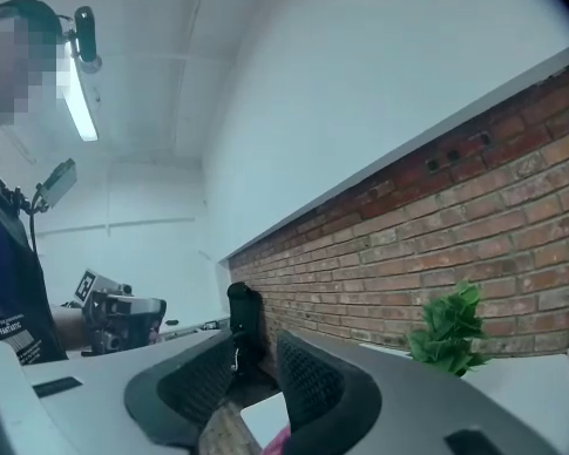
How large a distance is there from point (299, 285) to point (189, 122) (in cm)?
232.4

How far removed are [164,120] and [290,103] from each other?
6.430ft

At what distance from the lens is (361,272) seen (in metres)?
0.76

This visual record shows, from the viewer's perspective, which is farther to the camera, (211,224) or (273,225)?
(211,224)

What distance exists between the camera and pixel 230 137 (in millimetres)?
1531

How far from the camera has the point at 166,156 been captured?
2372 millimetres

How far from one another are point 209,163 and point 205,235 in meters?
1.02

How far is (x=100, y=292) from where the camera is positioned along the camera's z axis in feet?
0.59

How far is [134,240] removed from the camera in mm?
1845

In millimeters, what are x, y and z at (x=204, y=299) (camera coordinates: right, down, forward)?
(-1067, 977, 2101)

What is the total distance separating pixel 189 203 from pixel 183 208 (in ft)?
0.39

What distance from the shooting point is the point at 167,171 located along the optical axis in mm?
2368

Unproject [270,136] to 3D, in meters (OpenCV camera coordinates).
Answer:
(-0.070, -0.543, 1.009)

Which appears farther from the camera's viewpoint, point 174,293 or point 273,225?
point 174,293

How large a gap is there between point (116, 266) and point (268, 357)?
2187mm

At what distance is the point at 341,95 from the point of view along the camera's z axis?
0.60 m

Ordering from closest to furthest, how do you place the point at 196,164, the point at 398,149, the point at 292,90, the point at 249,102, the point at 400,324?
1. the point at 398,149
2. the point at 400,324
3. the point at 292,90
4. the point at 249,102
5. the point at 196,164

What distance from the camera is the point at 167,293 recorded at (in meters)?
1.87

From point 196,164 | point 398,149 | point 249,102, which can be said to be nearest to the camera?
point 398,149

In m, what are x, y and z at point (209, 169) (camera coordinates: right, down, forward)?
(-0.996, -0.816, 2.234)

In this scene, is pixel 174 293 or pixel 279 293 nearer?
pixel 279 293

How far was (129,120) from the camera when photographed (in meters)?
1.55

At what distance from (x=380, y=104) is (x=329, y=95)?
240 mm
